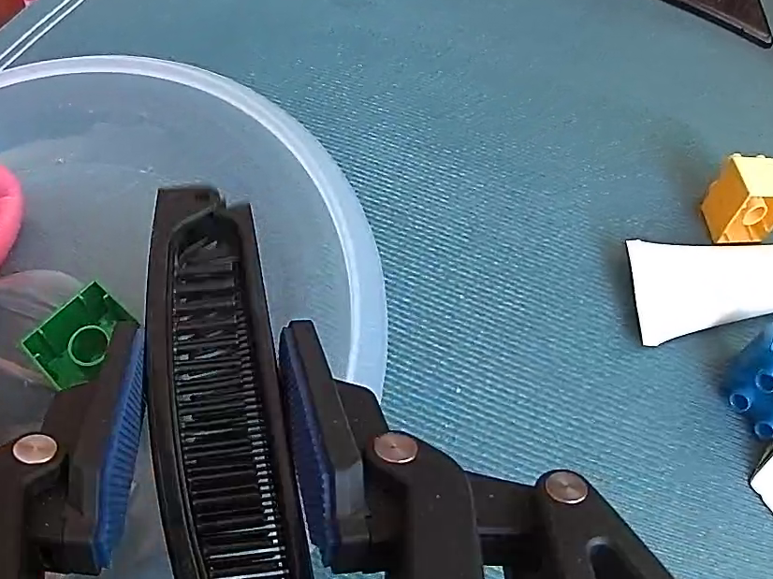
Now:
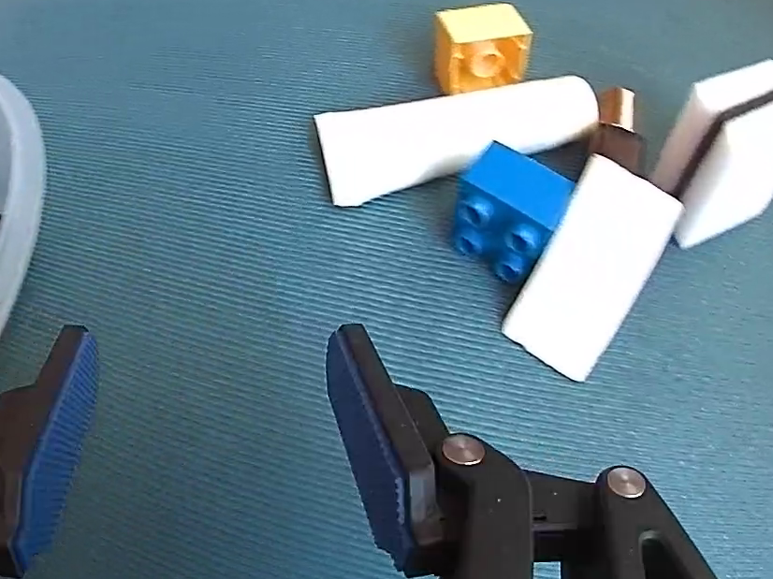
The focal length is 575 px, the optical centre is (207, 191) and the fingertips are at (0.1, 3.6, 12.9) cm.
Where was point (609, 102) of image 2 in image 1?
out of view
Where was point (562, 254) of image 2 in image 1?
out of view
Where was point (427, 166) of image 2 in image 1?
[717, 317]
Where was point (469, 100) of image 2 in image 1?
[751, 255]
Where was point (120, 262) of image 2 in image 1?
[436, 374]
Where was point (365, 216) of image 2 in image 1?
[656, 356]
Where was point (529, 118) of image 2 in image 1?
out of view
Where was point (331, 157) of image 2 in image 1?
[640, 291]
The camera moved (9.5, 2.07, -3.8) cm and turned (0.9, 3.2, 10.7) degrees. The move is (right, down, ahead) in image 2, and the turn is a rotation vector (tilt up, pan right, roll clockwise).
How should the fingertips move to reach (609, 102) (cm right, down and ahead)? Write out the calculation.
Match in image 1: out of view, so can't triangulate
Depth by eye ≈ 17.0 cm
Right of the camera ≈ 14.6 cm
Down from the camera ≈ -3.2 cm
Offset = (right, down, depth) - fingertips = (14.6, -3.2, 17.0) - (0.1, 3.6, 12.9) = (14.5, -6.8, 4.1) cm
Would closing now pinch that exact spot? no
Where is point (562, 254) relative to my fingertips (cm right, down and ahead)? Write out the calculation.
Match in image 1: out of view, so can't triangulate
Depth by eye ≈ 13.5 cm
Right of the camera ≈ 9.7 cm
Down from the camera ≈ 1.7 cm
Offset = (right, down, depth) - fingertips = (9.7, 1.7, 13.5) - (0.1, 3.6, 12.9) = (9.6, -1.9, 0.6) cm
Would closing now pinch that exact spot? no
